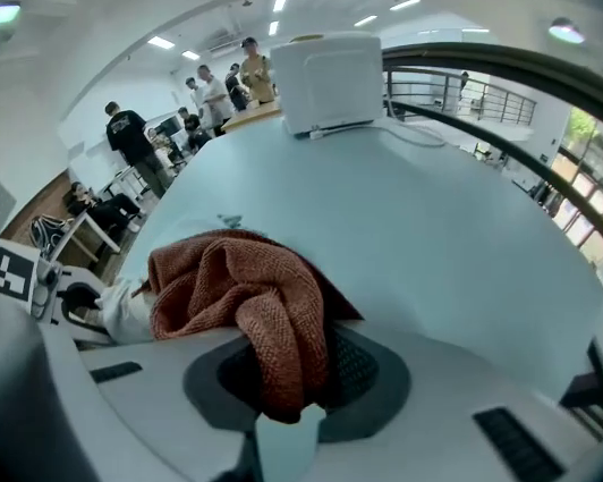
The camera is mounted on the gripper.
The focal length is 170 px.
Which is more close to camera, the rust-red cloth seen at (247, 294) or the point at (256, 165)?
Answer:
I'd say the rust-red cloth seen at (247, 294).
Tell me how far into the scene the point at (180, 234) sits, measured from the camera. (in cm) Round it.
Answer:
Roughly 28 centimeters.
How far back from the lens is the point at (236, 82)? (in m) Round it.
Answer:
Depth: 2.86 meters.
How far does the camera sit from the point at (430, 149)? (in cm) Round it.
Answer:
Depth: 30 centimeters.
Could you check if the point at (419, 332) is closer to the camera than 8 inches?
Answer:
Yes
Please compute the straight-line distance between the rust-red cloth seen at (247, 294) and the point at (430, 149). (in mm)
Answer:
approx 450 millimeters
